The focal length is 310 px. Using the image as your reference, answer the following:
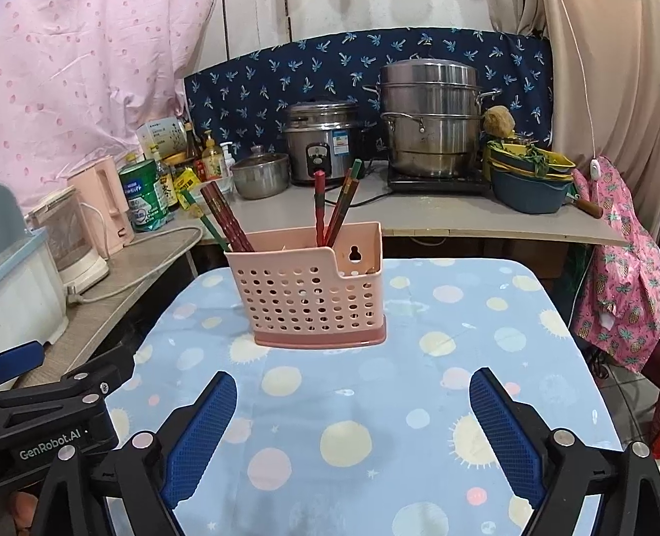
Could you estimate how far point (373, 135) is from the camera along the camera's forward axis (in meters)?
1.086

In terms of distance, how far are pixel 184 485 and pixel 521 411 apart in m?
0.102

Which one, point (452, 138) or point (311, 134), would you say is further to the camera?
point (311, 134)

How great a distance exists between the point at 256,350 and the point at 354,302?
0.520ft

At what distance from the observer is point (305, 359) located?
1.275 feet

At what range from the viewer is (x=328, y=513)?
0.698 ft

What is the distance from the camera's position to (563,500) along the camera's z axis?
1.49 inches

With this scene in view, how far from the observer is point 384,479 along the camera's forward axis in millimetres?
235

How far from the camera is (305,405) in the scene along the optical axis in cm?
32.4

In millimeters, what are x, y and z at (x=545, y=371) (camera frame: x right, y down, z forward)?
(263, 123, 298)

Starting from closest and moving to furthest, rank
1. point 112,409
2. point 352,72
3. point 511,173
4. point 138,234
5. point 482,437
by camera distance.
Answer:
1. point 482,437
2. point 112,409
3. point 511,173
4. point 138,234
5. point 352,72

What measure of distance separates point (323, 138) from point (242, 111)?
1.680ft

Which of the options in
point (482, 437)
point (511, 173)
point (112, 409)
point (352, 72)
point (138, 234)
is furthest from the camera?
point (352, 72)

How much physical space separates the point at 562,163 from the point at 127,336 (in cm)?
115.8

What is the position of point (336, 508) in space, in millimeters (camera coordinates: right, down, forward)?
(1, 214, 216)

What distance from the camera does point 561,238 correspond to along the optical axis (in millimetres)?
547

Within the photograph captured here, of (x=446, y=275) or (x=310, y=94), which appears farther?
(x=310, y=94)

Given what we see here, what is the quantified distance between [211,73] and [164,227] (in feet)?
2.299

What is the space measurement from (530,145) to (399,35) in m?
0.635

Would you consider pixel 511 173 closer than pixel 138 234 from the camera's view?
Yes

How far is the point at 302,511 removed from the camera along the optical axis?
21.6 centimetres

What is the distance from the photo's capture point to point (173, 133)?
107.4 cm

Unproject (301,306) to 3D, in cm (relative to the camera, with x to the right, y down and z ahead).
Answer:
(-3.5, 4.7, 37.7)
